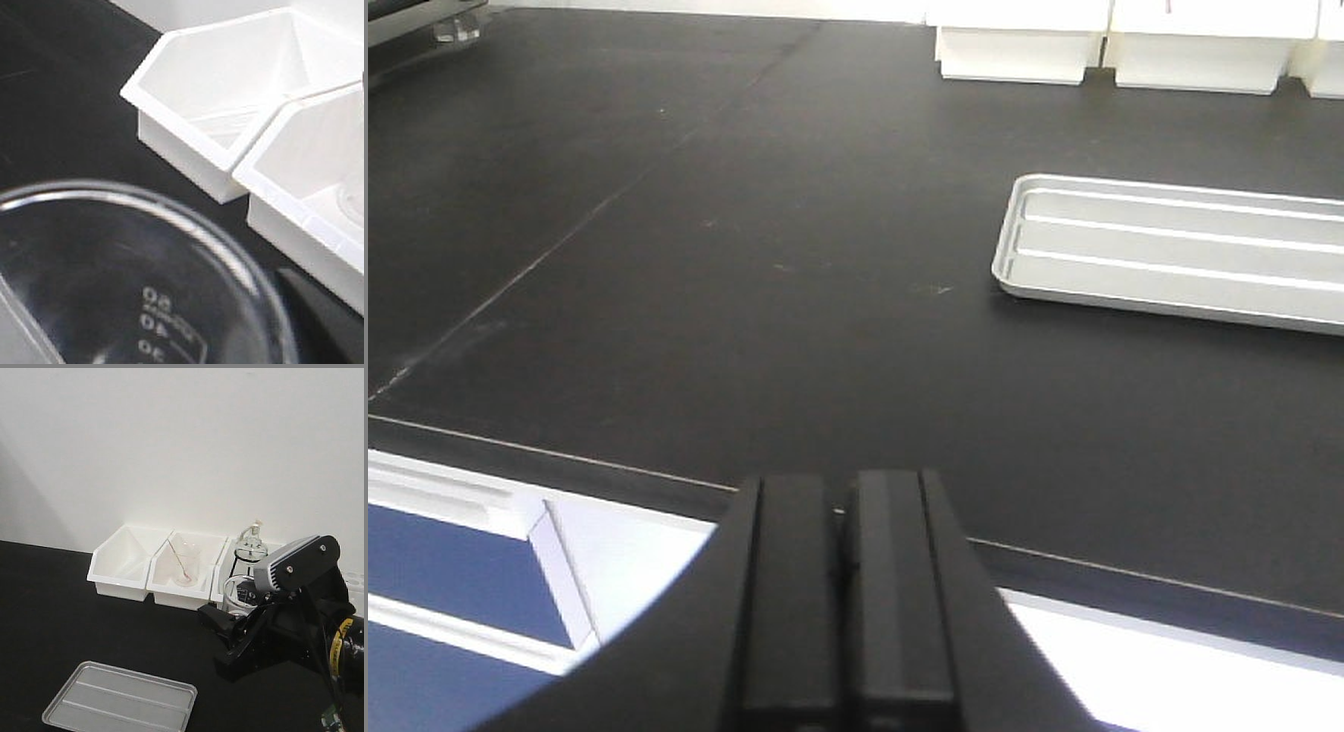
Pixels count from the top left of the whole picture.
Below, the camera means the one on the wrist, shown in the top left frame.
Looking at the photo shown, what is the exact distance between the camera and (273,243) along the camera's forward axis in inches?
24.07

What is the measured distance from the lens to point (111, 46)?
2.948 feet

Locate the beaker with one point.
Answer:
(79, 343)

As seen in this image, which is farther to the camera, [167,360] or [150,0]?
[150,0]

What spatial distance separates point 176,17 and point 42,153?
0.345m

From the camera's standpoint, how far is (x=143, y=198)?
0.116 metres

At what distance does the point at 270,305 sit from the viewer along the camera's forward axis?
0.347ft

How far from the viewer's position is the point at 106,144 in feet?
2.307

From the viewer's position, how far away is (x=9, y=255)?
0.114 metres

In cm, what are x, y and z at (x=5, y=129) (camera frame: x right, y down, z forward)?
(-17.9, -5.4, 69.5)

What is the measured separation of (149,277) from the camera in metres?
0.118

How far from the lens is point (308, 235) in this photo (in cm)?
56.4

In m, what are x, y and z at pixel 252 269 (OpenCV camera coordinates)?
(0.010, 0.013, 0.109)

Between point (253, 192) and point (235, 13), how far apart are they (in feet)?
1.123

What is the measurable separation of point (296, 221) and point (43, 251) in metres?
0.449

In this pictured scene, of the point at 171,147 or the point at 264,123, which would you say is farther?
the point at 171,147

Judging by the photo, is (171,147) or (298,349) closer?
(298,349)

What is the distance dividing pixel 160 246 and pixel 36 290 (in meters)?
0.022
